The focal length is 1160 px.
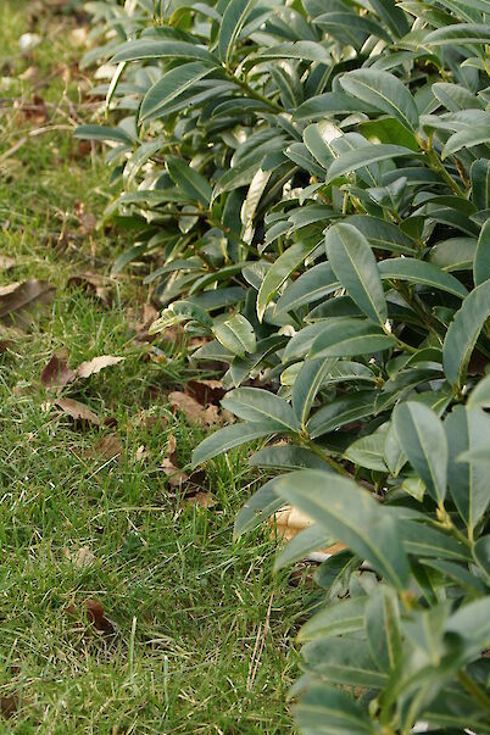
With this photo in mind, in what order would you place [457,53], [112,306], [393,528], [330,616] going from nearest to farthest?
[393,528] < [330,616] < [457,53] < [112,306]

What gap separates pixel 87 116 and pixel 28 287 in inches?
41.4

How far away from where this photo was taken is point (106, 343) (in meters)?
2.70

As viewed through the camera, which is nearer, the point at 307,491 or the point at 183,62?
the point at 307,491

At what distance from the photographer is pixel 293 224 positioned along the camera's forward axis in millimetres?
2046

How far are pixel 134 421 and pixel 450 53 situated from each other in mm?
984

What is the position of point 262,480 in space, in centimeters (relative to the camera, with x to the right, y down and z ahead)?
(4, 23, 236)

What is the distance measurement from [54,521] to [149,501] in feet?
0.62

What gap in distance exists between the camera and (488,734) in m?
1.23

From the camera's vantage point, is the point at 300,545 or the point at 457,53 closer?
the point at 300,545

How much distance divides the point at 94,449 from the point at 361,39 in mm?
992

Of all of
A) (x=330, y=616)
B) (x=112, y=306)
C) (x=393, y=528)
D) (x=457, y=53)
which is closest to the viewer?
(x=393, y=528)

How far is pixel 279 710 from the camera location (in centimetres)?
186

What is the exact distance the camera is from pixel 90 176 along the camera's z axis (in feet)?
11.4

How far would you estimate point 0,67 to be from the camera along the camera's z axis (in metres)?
4.23

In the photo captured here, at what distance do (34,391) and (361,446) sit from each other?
0.99 metres

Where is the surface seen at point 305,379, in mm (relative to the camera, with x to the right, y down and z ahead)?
(94, 19, 1822)

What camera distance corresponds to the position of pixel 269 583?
2.13 metres

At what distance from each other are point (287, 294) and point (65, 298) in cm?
114

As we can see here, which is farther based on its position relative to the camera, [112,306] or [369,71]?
[112,306]

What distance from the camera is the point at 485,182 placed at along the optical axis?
187 cm

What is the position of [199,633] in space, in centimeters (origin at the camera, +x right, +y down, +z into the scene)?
(-8, 46, 203)

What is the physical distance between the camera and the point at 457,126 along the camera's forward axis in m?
1.80
